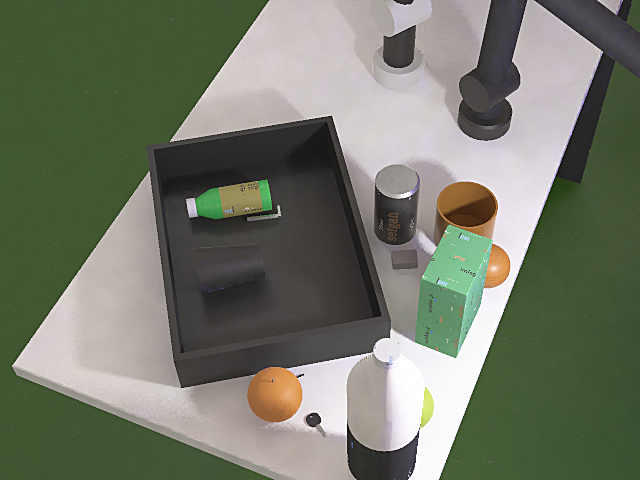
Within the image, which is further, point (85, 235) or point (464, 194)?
point (85, 235)

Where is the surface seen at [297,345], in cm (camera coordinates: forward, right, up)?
(136.2, -3.1, -14.5)

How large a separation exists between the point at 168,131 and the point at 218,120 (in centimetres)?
98.3

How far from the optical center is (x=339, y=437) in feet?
4.397

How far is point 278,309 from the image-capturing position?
1.463 m

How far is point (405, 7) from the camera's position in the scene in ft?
5.288

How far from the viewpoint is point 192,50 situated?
111.95 inches

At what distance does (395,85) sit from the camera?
1725mm

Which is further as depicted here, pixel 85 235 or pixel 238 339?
pixel 85 235

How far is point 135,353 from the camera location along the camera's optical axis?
1.428 m

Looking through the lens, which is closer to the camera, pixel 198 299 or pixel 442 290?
pixel 442 290

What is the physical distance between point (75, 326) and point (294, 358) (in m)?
0.333

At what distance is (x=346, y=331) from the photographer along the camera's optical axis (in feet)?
4.458

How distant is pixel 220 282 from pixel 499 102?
54.9 cm

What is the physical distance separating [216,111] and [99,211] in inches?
34.54

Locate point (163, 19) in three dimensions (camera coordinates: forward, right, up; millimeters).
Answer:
(2928, -462, 650)

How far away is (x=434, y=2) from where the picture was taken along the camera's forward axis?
1.873 meters
